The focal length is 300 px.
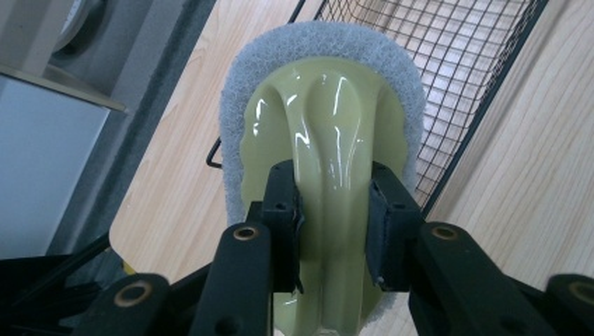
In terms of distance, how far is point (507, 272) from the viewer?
241 millimetres

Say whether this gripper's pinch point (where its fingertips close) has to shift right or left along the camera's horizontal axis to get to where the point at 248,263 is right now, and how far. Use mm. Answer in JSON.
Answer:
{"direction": "left", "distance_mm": 20}

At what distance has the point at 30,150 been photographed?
106.6cm

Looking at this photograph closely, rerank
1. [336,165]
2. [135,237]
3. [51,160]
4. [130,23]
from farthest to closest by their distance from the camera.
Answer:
1. [130,23]
2. [51,160]
3. [135,237]
4. [336,165]

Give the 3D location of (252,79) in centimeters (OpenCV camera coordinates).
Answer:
(-1.5, -3.2, 10.9)

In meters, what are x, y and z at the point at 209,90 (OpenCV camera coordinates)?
(-0.109, -0.098, 0.383)

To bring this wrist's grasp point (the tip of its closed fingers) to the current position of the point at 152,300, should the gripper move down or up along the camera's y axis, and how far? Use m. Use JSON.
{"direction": "down", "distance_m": 0.018}

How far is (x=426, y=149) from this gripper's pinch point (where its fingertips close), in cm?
19.6

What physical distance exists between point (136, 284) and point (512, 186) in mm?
281

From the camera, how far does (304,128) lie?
0.089 m

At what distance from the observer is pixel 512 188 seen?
247 mm

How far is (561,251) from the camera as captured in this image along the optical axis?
0.754 ft

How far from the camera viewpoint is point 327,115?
0.089 metres

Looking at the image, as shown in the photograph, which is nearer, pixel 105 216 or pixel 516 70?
pixel 516 70

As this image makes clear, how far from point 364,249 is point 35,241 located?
5.205ft

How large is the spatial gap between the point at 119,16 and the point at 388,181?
170.2cm

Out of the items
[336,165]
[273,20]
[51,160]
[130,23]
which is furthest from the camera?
[130,23]

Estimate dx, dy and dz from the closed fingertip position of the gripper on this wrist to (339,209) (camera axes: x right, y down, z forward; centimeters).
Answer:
(0.2, 0.5, -2.5)

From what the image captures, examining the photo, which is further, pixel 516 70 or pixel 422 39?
pixel 422 39

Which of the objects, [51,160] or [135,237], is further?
[51,160]

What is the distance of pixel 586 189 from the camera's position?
22.9 centimetres

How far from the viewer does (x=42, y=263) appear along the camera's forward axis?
1053 mm

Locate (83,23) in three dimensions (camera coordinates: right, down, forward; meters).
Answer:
(-1.004, -0.684, 1.421)

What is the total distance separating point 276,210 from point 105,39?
5.623 feet

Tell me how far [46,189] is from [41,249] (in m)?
0.289

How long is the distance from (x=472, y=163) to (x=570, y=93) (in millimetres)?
88

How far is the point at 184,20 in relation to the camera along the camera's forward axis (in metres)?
1.225
